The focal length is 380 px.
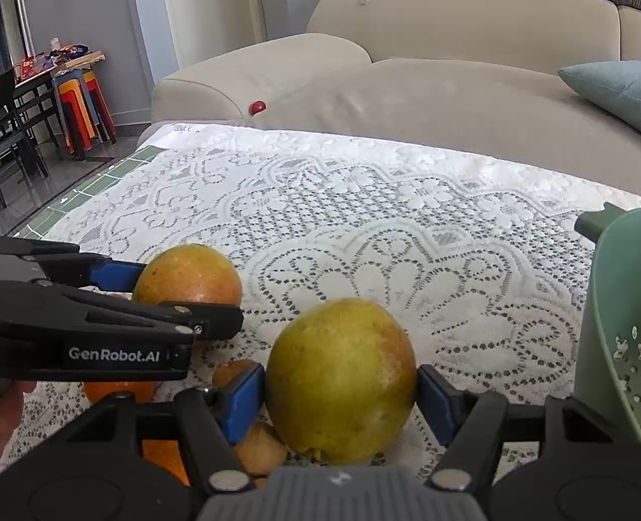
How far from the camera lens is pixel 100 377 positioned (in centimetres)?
10.9

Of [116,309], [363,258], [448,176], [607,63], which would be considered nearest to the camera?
[116,309]

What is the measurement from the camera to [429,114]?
1.651 feet

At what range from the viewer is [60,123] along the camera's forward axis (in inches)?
84.20

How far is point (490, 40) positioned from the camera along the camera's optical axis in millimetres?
851

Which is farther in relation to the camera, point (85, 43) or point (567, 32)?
point (85, 43)

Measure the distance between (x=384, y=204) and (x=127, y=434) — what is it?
28.6cm

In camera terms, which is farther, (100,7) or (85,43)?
(85,43)

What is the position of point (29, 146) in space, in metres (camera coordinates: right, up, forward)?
(-2.362, 0.952, 2.284)

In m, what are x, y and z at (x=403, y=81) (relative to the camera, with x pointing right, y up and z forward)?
(0.151, 0.339, 0.646)

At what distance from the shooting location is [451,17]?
88.6cm

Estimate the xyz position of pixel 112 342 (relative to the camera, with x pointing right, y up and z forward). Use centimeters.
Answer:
(-6.9, -2.6, 10.9)

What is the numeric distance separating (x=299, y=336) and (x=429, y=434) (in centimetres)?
8.6

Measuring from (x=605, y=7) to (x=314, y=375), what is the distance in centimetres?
120.8

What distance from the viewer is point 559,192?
0.31m

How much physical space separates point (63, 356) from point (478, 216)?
293mm

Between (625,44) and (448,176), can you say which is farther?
(625,44)

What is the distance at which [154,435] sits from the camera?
0.264 feet

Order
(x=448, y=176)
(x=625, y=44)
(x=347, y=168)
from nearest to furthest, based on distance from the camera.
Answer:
(x=448, y=176) < (x=347, y=168) < (x=625, y=44)

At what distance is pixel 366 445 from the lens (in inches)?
4.51

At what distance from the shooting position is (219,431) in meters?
0.07

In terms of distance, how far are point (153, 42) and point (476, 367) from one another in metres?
2.40
